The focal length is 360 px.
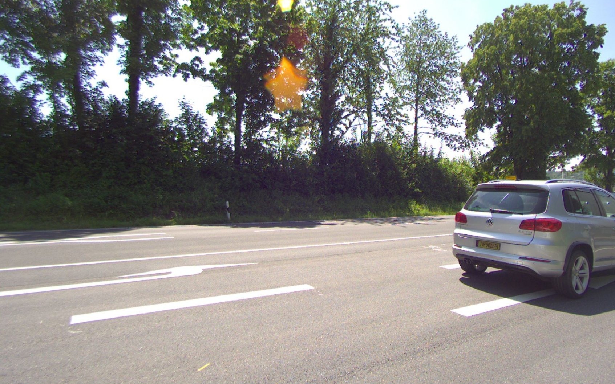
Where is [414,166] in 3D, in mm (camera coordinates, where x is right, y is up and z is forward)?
(8917, 2037, 29738)

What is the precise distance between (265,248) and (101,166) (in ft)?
41.3

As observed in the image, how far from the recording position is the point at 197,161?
20.6 m

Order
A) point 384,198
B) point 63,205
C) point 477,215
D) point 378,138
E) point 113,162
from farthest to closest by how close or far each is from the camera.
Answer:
point 378,138, point 384,198, point 113,162, point 63,205, point 477,215

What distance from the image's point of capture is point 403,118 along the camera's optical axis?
2581 centimetres

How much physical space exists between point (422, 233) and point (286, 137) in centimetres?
2098

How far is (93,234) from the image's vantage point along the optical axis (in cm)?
1012

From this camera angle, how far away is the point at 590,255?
5403mm

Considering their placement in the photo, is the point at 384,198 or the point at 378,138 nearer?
the point at 384,198

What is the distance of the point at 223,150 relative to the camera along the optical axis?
21530 mm

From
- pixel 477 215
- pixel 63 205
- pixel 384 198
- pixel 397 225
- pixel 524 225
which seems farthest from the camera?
pixel 384 198

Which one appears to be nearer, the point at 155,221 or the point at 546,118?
the point at 155,221

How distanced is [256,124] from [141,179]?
7.40 metres

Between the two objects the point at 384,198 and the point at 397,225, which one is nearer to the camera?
the point at 397,225

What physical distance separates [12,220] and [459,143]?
94.2 ft

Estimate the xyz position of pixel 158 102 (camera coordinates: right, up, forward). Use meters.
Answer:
(-8.21, 4.75, 19.80)

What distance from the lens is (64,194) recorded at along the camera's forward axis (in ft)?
50.5

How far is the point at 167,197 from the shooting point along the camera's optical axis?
17.8 m

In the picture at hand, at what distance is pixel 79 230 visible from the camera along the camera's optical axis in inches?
441

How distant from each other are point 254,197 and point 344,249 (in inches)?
498

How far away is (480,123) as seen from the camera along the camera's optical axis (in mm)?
33049

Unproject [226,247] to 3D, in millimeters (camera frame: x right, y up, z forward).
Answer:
(-1870, -1234, 8287)

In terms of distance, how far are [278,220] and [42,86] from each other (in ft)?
40.6
